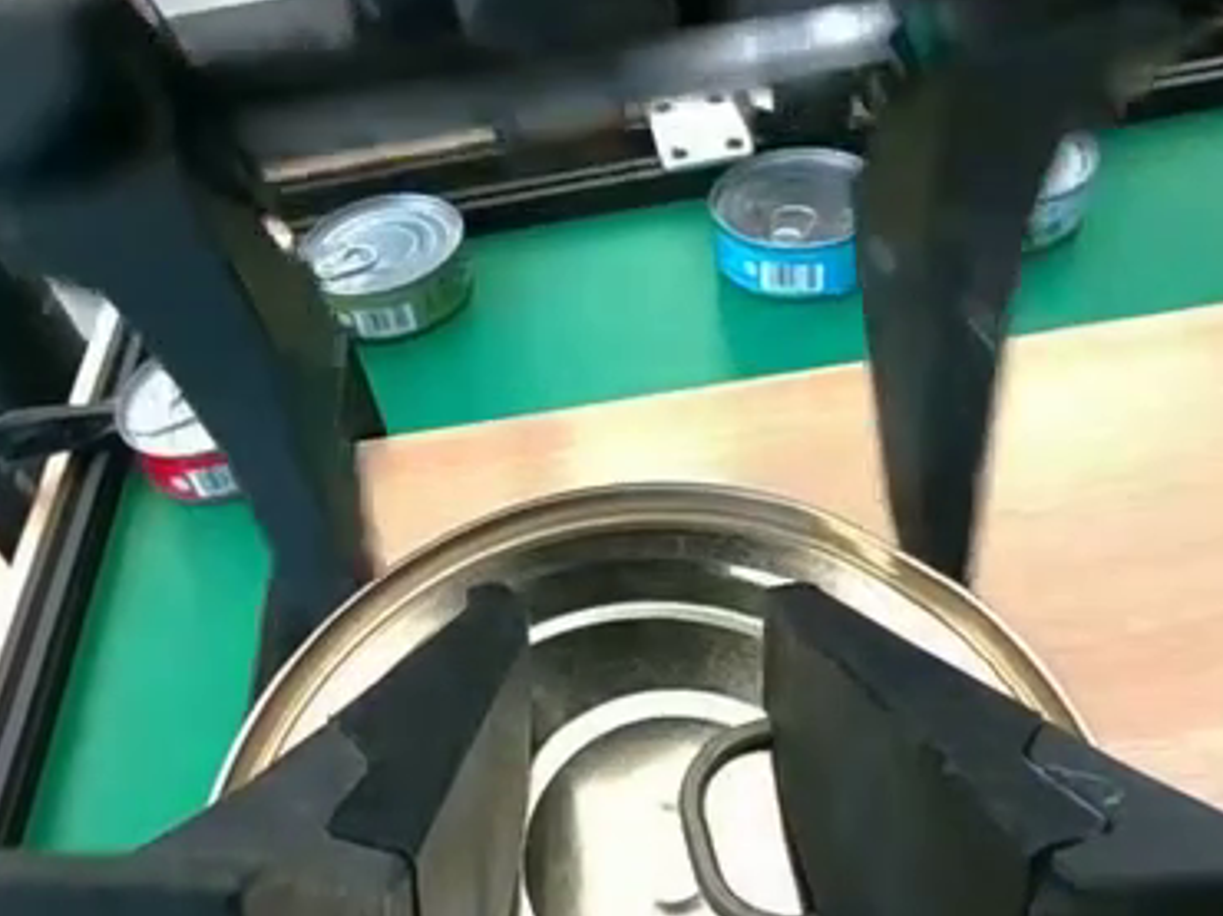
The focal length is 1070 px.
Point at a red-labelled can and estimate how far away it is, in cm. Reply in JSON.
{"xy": [173, 448], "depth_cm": 39.8}
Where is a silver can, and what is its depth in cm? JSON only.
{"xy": [381, 252], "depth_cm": 47.0}
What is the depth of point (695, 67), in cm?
13.7
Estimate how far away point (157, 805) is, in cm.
33.5
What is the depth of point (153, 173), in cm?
12.2
